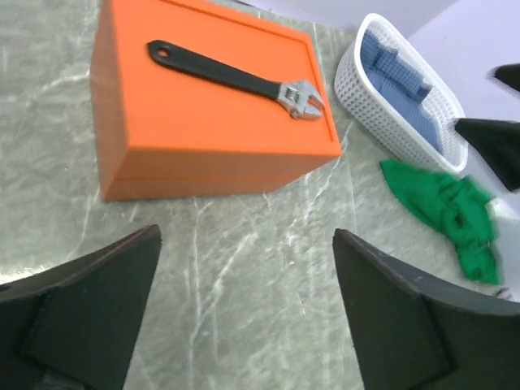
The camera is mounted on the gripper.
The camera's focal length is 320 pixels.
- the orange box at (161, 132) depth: 0.249 m.
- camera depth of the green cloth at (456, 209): 0.692 m.
